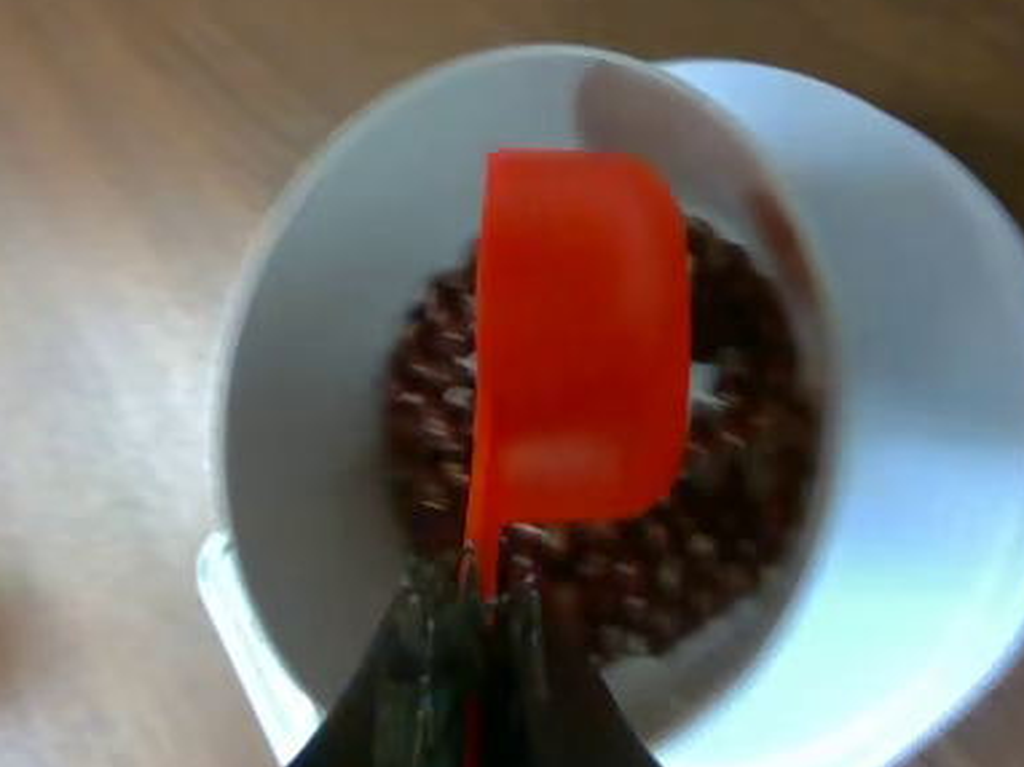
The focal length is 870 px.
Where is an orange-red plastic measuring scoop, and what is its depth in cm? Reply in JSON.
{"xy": [585, 253], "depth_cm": 11.2}
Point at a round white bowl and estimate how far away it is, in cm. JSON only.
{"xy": [888, 618], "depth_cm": 14.5}
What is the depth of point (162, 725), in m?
0.287
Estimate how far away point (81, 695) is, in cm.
31.2
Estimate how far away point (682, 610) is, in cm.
15.4
